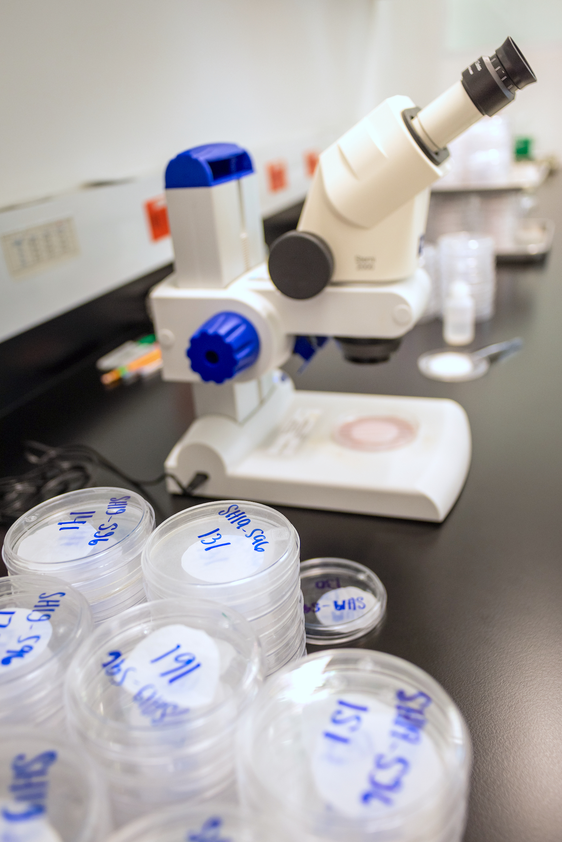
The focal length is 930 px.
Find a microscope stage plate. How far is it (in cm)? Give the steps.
Position in the image: (333, 454)
Opposite edges: (171, 454), (469, 454)
Apparent size = 469 - 171 = 298 px
True size ~ 25.4 cm
Depth = focal length * true size / apparent size = 930 * 25.4 / 298 = 79.3 cm
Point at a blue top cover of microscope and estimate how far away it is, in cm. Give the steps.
Position in the image: (208, 166)
Opposite edges: (166, 174), (250, 158)
Apparent size = sqrt((250 - 166)**2 + (174 - 158)**2) = 86 px
True size ~ 6.8 cm
Depth = focal length * true size / apparent size = 930 * 6.8 / 86 = 73.5 cm
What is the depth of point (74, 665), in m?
0.482
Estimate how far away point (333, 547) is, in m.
0.728
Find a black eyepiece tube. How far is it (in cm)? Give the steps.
Position in the image: (497, 77)
Opposite edges: (473, 101), (522, 53)
Apparent size = sqrt((522 - 473)**2 + (101 - 53)**2) = 69 px
True size ~ 4.6 cm
Depth = focal length * true size / apparent size = 930 * 4.6 / 69 = 62.0 cm
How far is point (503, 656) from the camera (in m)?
0.613
